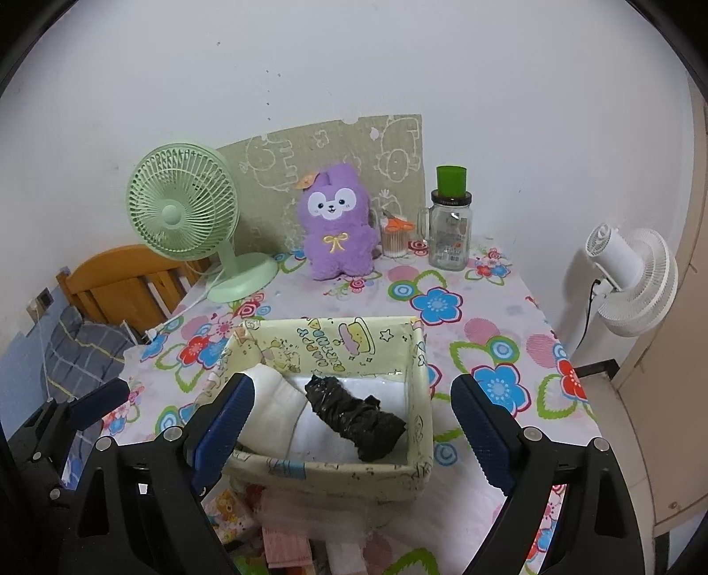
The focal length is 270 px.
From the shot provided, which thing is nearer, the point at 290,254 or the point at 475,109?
the point at 475,109

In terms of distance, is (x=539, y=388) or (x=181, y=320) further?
(x=181, y=320)

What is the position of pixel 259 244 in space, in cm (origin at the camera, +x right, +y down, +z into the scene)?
(-22.8, -14.2, 63.1)

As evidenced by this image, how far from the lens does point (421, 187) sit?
0.523 m

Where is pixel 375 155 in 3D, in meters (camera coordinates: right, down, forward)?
(0.048, -0.296, 0.489)

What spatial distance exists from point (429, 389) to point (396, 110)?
0.497 meters

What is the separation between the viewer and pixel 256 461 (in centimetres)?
15.7

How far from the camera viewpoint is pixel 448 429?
9.95 inches

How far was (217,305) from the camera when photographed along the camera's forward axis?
0.498 meters

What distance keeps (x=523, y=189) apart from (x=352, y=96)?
41.8cm

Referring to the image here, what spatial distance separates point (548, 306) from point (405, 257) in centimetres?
52.5

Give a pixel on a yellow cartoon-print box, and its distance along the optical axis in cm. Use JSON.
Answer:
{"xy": [331, 473], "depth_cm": 14.9}

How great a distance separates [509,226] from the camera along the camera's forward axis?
0.550 metres

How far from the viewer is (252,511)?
0.192 meters

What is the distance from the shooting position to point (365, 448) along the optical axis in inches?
8.64

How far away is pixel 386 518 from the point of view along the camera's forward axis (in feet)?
0.620

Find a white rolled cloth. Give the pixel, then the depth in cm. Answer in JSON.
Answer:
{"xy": [278, 403], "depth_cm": 25.8}

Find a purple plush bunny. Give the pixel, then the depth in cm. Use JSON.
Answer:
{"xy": [337, 231], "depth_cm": 47.0}

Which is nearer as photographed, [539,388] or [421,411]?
[421,411]

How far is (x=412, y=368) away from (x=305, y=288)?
319 mm
